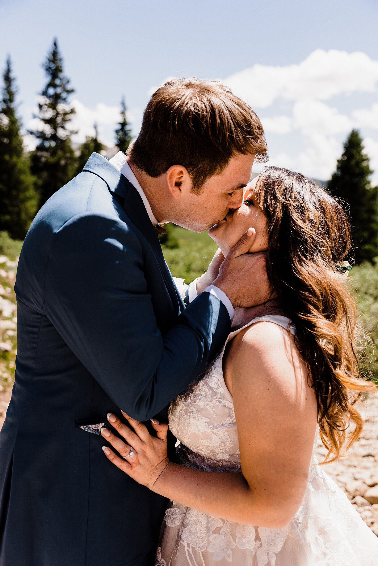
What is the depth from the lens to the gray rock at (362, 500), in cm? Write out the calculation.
Edge pixels: (353, 498), (370, 505)
Real size across the line of sight ≈ 19.4 cm
Size in the image = sqrt((370 - 353)^2 + (505 - 498)^2) = 18 px
Focal length ≈ 420 px
Depth = focal length * real size / size in the image = 420 * 19.4 / 18 = 452.7 cm
